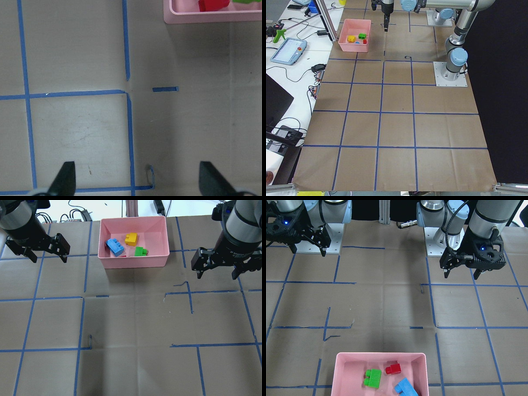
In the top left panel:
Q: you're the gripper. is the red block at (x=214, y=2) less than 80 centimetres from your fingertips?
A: Yes.
